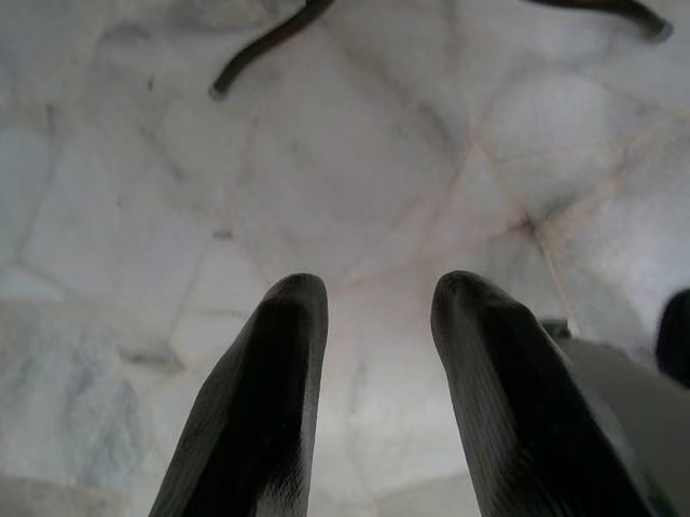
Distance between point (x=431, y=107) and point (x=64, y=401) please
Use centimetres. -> around 82.1 cm
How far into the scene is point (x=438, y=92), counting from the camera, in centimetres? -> around 64.5 cm
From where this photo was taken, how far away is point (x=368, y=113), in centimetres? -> around 66.3 cm
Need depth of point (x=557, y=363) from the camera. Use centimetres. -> around 6.2 cm
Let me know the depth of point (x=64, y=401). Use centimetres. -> around 79.5 cm
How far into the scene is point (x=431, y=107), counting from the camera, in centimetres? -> around 64.6 cm
